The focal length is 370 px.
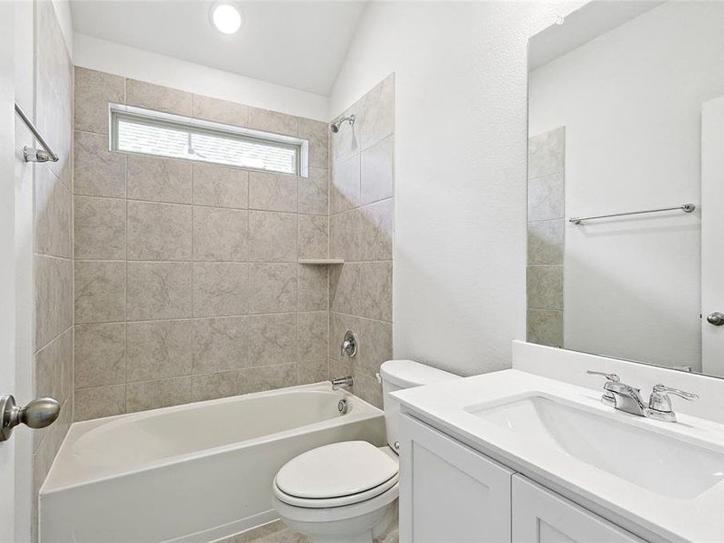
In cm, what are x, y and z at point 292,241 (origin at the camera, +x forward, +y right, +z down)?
(248, -47, -20)

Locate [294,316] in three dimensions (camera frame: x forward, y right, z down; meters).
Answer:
(2.48, -0.46, 0.30)

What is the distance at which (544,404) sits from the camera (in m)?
1.06

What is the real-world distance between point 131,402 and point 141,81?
5.87 feet

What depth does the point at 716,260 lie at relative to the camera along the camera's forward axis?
2.96ft

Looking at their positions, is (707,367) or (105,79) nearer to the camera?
(707,367)

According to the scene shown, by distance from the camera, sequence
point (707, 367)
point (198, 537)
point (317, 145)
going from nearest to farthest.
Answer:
point (707, 367)
point (198, 537)
point (317, 145)

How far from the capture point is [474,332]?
1.50 m

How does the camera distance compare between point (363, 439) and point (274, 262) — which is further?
point (274, 262)

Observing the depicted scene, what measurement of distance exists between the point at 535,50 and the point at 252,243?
1.75m

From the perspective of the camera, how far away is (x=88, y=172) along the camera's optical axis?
1.88m

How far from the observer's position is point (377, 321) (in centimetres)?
207

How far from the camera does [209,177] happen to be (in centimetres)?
220

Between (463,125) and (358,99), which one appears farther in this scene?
(358,99)

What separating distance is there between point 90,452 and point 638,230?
2.36 metres

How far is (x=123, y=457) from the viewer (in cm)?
182

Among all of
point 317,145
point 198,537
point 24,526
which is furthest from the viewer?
point 317,145

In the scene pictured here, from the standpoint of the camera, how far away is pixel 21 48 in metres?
1.08

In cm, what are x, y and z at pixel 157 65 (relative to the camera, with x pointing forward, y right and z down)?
(206, -118, -118)

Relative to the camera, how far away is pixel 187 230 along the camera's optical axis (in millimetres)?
2135

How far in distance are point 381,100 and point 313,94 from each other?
0.72 metres

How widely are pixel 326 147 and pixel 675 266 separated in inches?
83.4

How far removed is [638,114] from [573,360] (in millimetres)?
707
